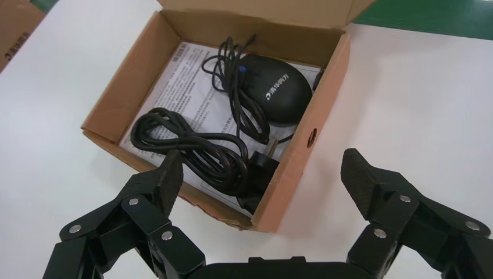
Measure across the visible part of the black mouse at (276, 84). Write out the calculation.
True size ≈ 4.8 cm
Opposite edges: (256, 102), (295, 68)
Apparent size = √((295 - 256)² + (102 - 68)²) = 52 px
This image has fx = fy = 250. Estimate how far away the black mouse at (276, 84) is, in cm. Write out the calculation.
Distance = focal length · true size / apparent size = 250 · 4.8 / 52 = 23.1 cm
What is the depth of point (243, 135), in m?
0.264
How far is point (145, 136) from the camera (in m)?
0.288
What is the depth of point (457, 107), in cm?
20.1
